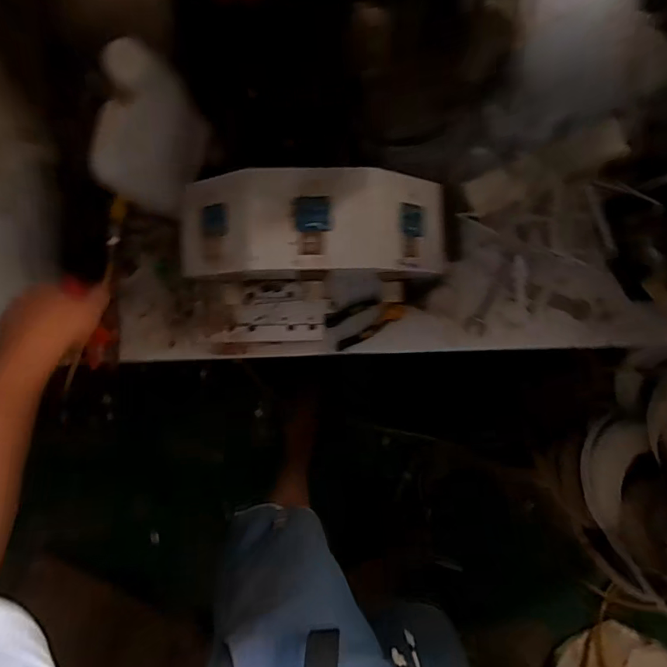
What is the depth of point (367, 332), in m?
0.668
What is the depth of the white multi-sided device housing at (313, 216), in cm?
56.5
